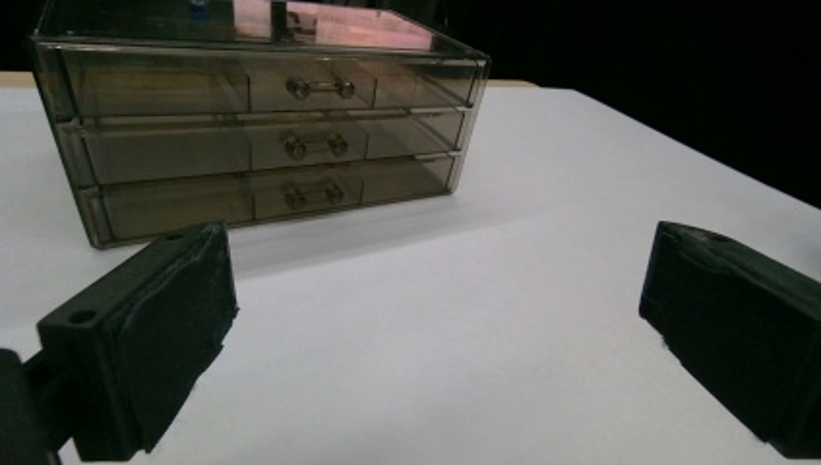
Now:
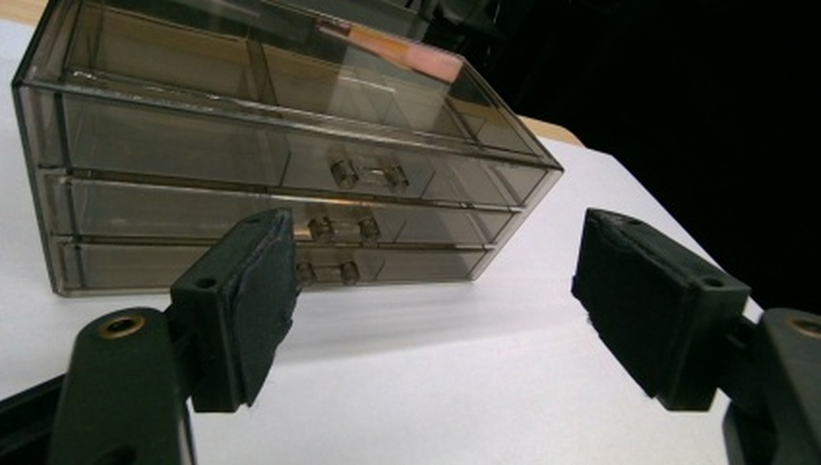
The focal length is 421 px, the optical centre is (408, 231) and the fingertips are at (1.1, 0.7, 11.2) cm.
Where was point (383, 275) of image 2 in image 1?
[367, 197]
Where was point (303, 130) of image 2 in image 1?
[252, 51]
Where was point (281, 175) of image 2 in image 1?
[247, 99]
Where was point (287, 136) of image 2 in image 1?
[241, 59]
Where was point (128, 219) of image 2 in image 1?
[136, 164]
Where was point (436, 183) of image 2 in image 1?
[381, 89]
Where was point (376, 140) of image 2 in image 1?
[314, 50]
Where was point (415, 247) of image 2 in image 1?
[383, 161]
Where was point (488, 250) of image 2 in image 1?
[455, 158]
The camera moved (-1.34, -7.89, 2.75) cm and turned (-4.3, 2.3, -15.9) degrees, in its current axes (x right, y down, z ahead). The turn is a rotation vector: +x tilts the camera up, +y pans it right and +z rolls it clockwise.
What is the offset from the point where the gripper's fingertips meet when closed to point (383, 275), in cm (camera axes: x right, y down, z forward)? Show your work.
Same point in image 1: (367, 197)
Lens distortion: small
Corrected for the turn = (367, 197) rotated by (4.3, -2.3, 15.9) degrees = (365, 153)
Shift in y = 153 - 275 = -122 px
Pixels from centre = 153 - 231 = -78 px
Depth = (focal length * move down - pixels from centre * move ahead) / shift = (421 * (-7.89) - (-78) * 2.75) / (-122) = (-3321.69 - (-214.5)) / (-122) = -3107.19 / (-122) = 25.5 cm
Right of the camera = (x - centre x) * depth / focal length = (383 - 408) * 25.5 / 421 = -1.5 cm
Down from the camera = (y - centre y) * depth / focal length = (275 - 231) * 25.5 / 421 = 2.7 cm
Offset = (right, down, depth) - fingertips = (-1.5, 2.7, 25.5) - (1.1, 0.7, 11.2) = (-2.6, 2.0, 14.3) cm
Between the fingers? no
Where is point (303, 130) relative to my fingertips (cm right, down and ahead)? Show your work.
Same point in image 1: (252, 51)
Lens distortion: small
Corrected for the turn = (252, 51) rotated by (4.3, -2.3, 15.9) degrees = (289, -31)
Shift in y = -31 - 130 = -161 px
Pixels from centre = -31 - 231 = -262 px
Depth = (focal length * move down - pixels from centre * move ahead) / shift = (421 * (-7.89) - (-262) * 2.75) / (-161) = (-3321.69 - (-720.5)) / (-161) = -2601.19 / (-161) = 16.2 cm
Right of the camera = (x - centre x) * depth / focal length = (303 - 408) * 16.2 / 421 = -4.0 cm
Down from the camera = (y - centre y) * depth / focal length = (130 - 231) * 16.2 / 421 = -3.9 cm
Offset = (right, down, depth) - fingertips = (-4.0, -3.9, 16.2) - (1.1, 0.7, 11.2) = (-5.1, -4.6, 5.0) cm
Between the fingers? no
